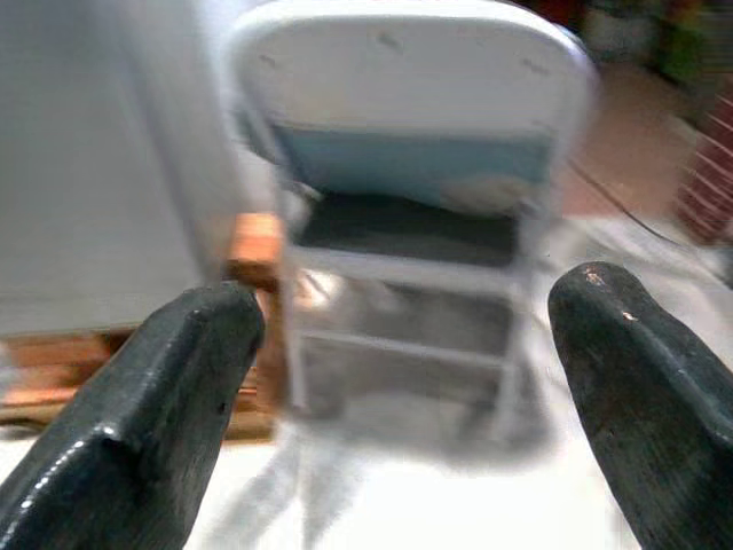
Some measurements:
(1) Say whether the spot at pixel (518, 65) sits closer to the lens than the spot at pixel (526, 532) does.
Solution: Yep
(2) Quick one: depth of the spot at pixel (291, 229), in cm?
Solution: It's 79.7 cm away.
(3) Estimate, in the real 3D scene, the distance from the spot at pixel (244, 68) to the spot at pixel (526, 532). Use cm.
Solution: I'd say 82.9 cm.
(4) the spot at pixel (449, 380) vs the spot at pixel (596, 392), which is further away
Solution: The spot at pixel (449, 380) is farther.
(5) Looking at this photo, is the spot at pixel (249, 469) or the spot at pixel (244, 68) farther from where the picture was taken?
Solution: The spot at pixel (249, 469) is the farther one.
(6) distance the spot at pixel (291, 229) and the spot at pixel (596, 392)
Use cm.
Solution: It comes to 73.9 cm.
